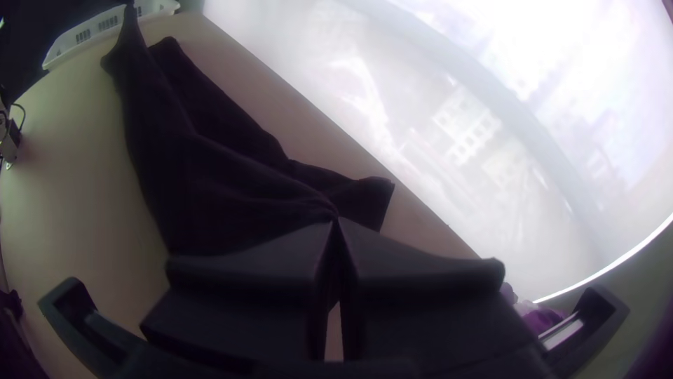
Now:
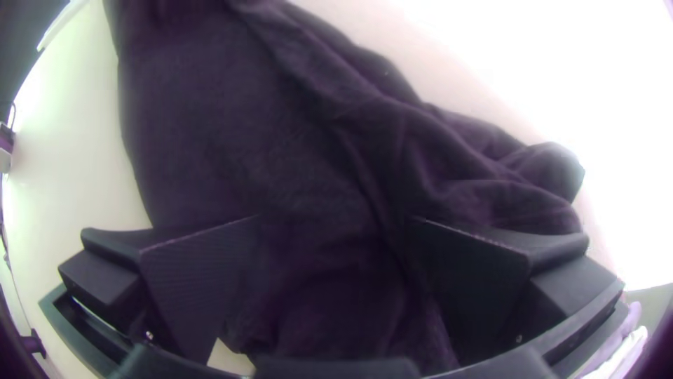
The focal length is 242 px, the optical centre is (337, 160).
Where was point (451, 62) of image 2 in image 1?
[317, 139]
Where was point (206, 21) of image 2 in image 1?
[192, 110]
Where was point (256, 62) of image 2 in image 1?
[217, 138]
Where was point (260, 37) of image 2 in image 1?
[219, 126]
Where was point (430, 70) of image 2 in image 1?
[301, 145]
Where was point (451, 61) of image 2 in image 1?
[317, 139]
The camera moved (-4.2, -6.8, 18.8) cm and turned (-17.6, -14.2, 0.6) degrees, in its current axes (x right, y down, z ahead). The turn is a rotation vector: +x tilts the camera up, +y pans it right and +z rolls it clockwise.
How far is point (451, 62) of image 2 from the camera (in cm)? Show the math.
Same point in image 1: (317, 139)
Lens distortion: too large to triangulate
Depth by eye ≈ 19.2 cm
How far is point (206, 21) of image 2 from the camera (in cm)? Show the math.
Same point in image 1: (192, 110)
Lens distortion: too large to triangulate
Depth by eye ≈ 15.3 cm
